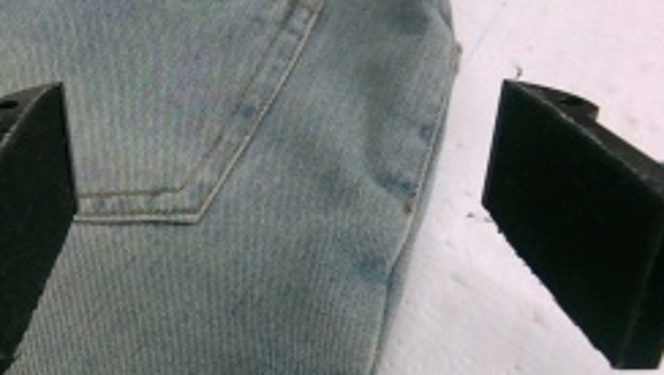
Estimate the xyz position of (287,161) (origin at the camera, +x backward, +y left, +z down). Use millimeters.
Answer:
(-169, 13, -7)

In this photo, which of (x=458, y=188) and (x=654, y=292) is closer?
(x=654, y=292)

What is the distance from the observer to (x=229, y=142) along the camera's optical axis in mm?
169

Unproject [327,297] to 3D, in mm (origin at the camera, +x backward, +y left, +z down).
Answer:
(-154, 2, 28)

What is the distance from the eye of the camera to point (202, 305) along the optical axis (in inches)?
6.02

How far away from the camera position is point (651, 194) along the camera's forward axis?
8.1 centimetres

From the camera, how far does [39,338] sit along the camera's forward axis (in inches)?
5.66

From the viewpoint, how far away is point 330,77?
7.13 inches

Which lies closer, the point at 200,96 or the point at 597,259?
the point at 597,259

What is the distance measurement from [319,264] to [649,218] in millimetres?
89

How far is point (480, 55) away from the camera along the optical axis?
0.24 meters

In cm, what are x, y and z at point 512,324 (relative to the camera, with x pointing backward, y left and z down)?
(-18.1, -5.0, 3.9)

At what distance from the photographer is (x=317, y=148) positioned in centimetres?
17.1

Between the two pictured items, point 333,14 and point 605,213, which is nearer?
point 605,213

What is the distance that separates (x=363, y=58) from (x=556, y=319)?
0.309ft

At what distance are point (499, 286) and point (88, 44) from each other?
0.467ft

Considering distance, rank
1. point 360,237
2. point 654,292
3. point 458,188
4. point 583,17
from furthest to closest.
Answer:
point 583,17 > point 458,188 > point 360,237 > point 654,292

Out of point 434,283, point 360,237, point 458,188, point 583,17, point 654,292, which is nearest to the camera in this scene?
point 654,292

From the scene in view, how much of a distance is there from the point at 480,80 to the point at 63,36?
0.15m

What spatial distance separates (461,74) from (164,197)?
13.1 cm

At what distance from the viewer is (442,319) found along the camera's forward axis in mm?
178

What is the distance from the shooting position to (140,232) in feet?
0.52

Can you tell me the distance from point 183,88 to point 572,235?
115mm
